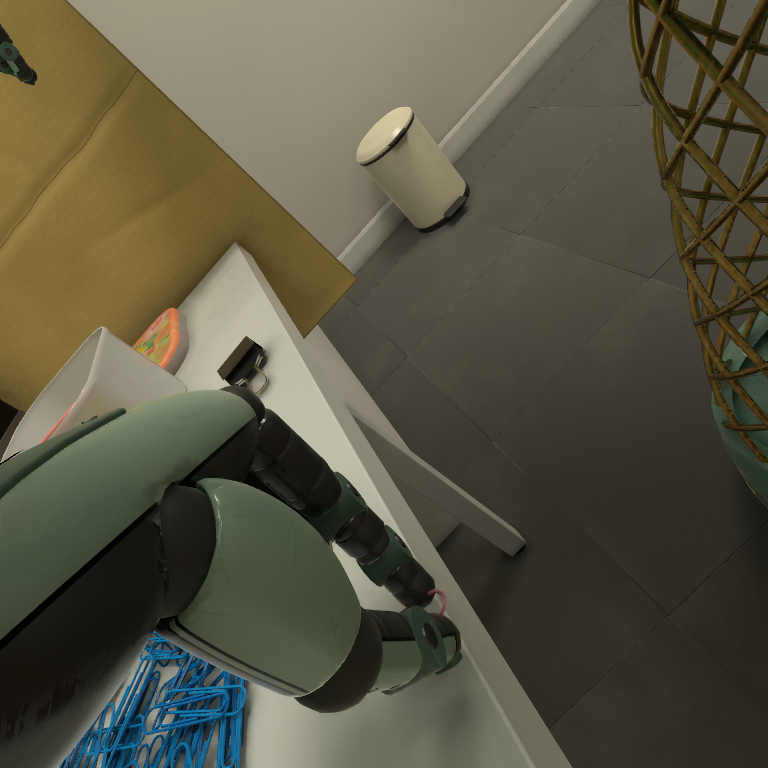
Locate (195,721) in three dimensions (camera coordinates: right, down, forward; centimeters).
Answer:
(-7.0, 12.5, 19.2)

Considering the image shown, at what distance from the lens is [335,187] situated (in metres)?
2.041

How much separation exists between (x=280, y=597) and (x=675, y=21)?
1.442 ft

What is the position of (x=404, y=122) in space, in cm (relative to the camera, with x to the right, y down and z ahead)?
(6.7, -85.9, 170.5)

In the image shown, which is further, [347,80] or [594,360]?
[347,80]

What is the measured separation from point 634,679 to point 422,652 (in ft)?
2.733

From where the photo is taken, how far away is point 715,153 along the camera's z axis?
526 mm

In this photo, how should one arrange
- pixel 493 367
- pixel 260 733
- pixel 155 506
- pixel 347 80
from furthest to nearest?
pixel 347 80
pixel 493 367
pixel 260 733
pixel 155 506

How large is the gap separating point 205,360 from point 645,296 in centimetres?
100.8

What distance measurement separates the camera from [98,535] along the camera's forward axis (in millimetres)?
61

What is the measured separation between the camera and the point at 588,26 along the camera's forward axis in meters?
2.024

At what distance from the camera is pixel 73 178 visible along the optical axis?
1.762 ft

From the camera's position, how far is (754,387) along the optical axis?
0.677m

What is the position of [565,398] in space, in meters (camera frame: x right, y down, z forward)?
(0.392, 0.031, 1.121)

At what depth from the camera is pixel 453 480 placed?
1.205 m

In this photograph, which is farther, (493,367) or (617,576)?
(493,367)

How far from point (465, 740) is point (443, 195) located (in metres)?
1.886

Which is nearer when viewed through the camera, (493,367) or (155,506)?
(155,506)

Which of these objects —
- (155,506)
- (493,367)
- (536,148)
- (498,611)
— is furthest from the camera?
(536,148)

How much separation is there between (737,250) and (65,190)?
1.156 meters

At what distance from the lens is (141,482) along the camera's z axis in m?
0.071

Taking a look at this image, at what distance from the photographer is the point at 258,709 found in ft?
0.611

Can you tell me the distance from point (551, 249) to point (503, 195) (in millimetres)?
425
